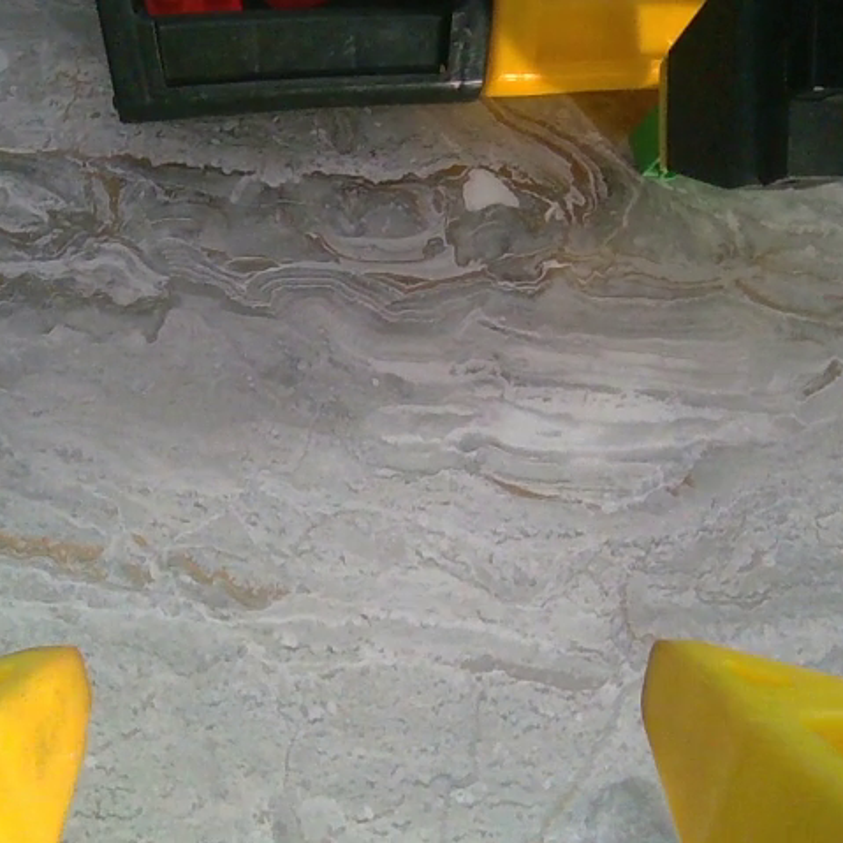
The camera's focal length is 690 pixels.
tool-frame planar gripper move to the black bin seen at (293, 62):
2.2 centimetres left / 8.1 centimetres up.
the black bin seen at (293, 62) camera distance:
21.3 centimetres.
